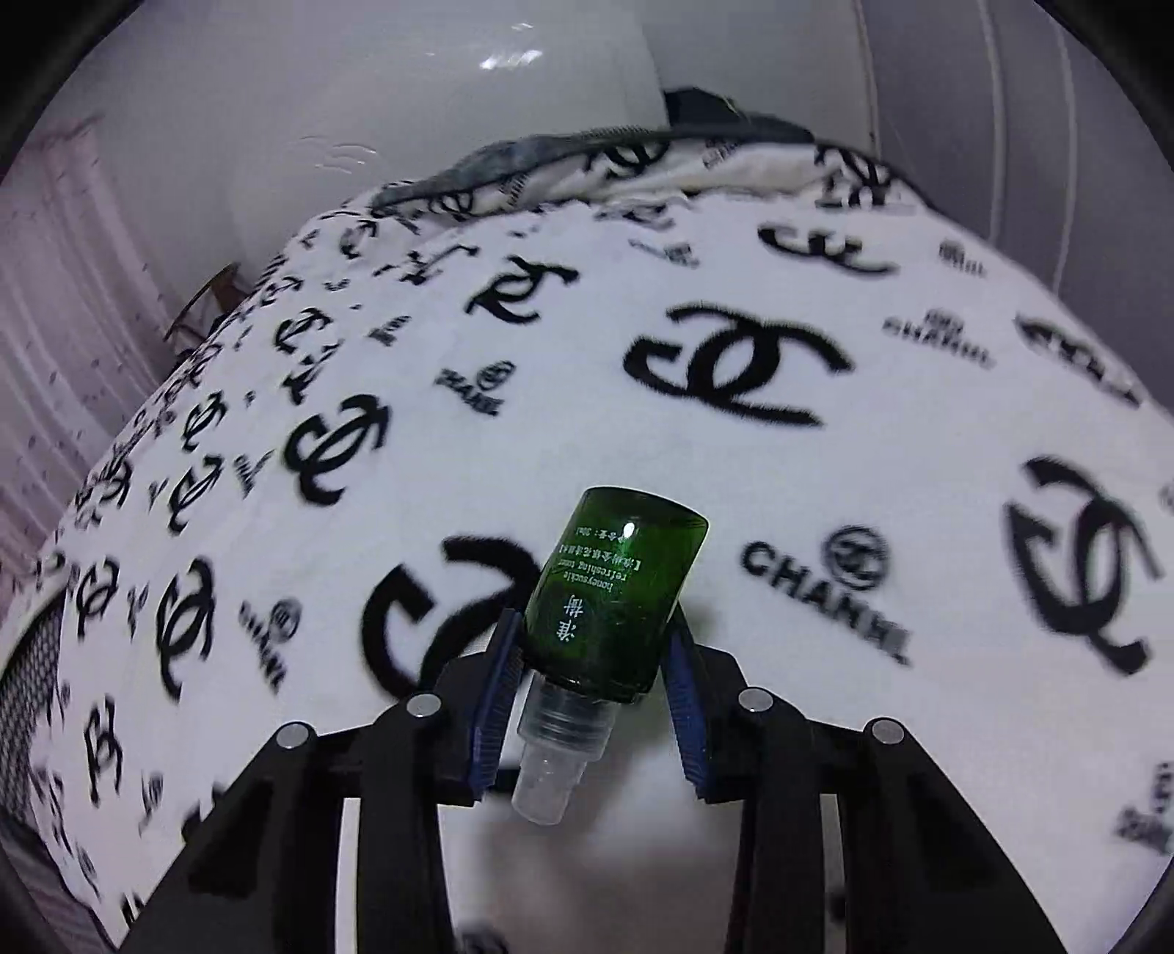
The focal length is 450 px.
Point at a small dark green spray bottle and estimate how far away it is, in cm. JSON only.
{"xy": [601, 604], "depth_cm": 9.6}
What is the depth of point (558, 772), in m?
0.096
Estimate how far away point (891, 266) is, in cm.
24.0
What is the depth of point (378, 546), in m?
0.204
